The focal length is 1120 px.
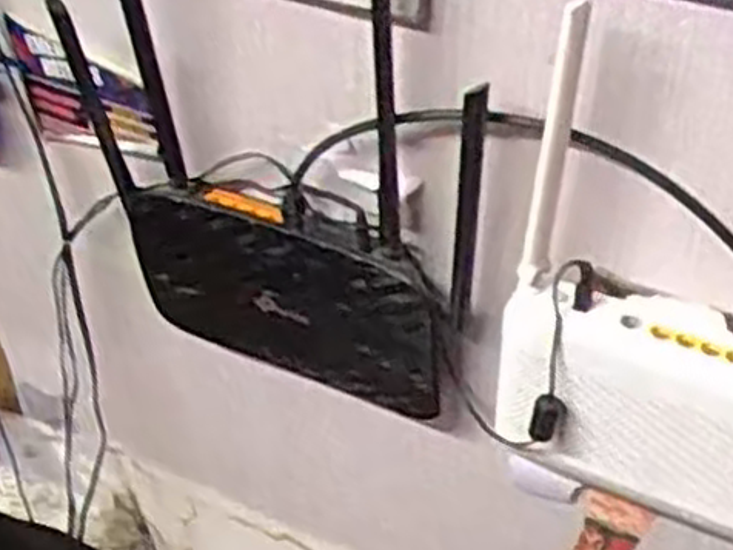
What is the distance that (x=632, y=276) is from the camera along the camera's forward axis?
0.623m

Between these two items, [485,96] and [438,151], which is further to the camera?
[438,151]

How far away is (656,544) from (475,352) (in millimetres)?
182

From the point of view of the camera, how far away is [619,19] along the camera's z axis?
0.534m

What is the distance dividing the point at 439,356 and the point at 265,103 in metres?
0.213

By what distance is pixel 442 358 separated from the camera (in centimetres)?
72.2

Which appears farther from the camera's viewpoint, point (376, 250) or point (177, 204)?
point (177, 204)

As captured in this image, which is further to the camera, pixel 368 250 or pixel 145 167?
pixel 145 167

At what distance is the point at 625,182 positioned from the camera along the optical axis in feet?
1.966

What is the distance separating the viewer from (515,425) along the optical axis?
0.694 metres

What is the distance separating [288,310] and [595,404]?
0.760 feet

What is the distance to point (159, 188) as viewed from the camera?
0.774 m

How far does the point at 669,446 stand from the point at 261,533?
470 millimetres

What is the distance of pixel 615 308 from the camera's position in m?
0.620

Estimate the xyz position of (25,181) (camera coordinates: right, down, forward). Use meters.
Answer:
(-0.270, -0.074, 0.898)

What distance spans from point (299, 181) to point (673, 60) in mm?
260

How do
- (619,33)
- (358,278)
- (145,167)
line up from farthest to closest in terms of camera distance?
1. (145,167)
2. (358,278)
3. (619,33)

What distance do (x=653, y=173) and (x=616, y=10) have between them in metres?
0.100

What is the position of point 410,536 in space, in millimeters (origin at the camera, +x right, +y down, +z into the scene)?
(36, 216, 924)

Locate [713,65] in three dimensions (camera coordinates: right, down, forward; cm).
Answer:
(16.8, -10.1, 54.1)

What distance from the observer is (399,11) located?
60.5cm

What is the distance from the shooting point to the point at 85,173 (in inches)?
33.83

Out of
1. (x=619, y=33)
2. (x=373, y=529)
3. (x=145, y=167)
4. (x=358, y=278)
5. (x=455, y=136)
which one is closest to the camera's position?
(x=619, y=33)
